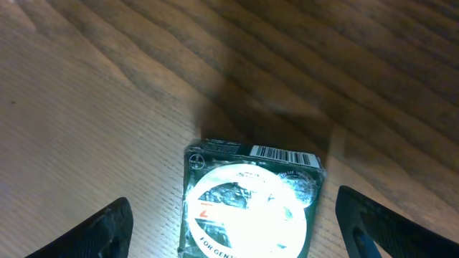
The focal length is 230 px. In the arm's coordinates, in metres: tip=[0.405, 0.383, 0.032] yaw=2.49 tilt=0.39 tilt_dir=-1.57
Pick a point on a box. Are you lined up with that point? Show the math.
Box: at (250, 204)
Spot straight below the gripper: (233, 200)
Error right in the picture ~ 0.007 m
Error up in the picture ~ -0.001 m
Picture right, in the arm's axes = (cos(yaw), sin(yaw)) = (cos(2.49), sin(2.49)) = (-0.795, 0.606)
Picture up, in the arm's axes = (-sin(yaw), cos(yaw)) = (-0.606, -0.795)
Move = error right * picture right + error up * picture up = 0.007 * (-0.795, 0.606) + (-0.001) * (-0.606, -0.795) = (-0.005, 0.005) m
New position = tip + move = (0.405, 0.383) + (-0.005, 0.005) = (0.400, 0.388) m
Length of the move = sqrt((-0.005)**2 + 0.005**2) = 0.007 m
Lined up (within 0.02 m)? 0.007 < 0.02, so yes
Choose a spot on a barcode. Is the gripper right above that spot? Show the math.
Barcode: at (276, 152)
Spot straight below the gripper: (233, 200)
Error right in the picture ~ 0.018 m
Error up in the picture ~ 0.021 m
Picture right, in the arm's axes = (cos(yaw), sin(yaw)) = (cos(2.49), sin(2.49)) = (-0.795, 0.606)
Picture up, in the arm's axes = (-sin(yaw), cos(yaw)) = (-0.606, -0.795)
Move = error right * picture right + error up * picture up = 0.018 * (-0.795, 0.606) + 0.021 * (-0.606, -0.795) = (-0.027, -0.006) m
New position = tip + move = (0.405, 0.383) + (-0.027, -0.006) = (0.378, 0.377) m
Length of the move = sqrt((-0.027)**2 + (-0.006)**2) = 0.028 m
Lined up (within 0.02 m)? 0.028 >= 0.02, so no
